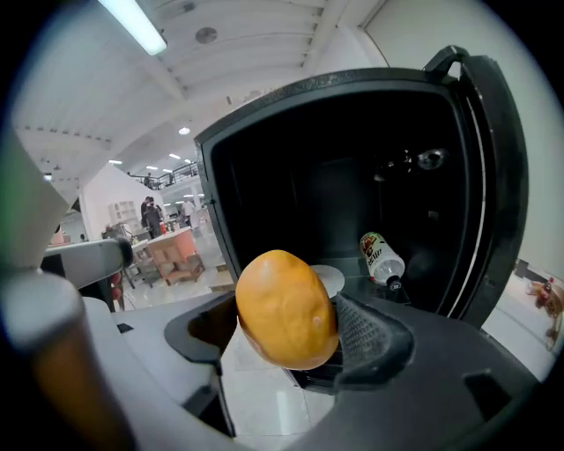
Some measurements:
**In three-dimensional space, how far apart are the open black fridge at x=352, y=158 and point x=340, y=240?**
~11.0 inches

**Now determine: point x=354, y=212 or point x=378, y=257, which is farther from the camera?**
The farther one is point x=354, y=212.

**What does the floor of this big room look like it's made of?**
Shiny white tiles

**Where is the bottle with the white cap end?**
The bottle is inside the open black compartment.

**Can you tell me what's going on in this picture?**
A gripper holds an orange-yellow fruit in front of an open black compartment, with a bright, busy indoor space in the background.

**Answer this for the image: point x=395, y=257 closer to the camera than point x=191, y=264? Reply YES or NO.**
YES.

